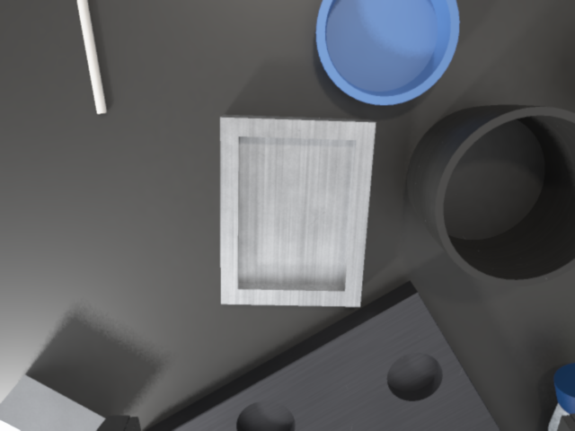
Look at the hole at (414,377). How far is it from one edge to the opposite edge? Around 3.0 centimetres
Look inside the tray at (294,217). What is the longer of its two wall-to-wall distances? Around 7.6 centimetres
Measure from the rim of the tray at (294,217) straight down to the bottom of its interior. Around 0.8 centimetres
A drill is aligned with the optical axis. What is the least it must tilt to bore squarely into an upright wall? Around 74°
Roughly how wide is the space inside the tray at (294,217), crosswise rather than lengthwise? Around 5.4 centimetres
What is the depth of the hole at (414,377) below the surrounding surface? Around 0.9 centimetres
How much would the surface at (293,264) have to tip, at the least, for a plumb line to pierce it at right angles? Around 0°
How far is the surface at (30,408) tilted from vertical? Around 0°
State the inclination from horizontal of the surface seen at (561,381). Around 90°
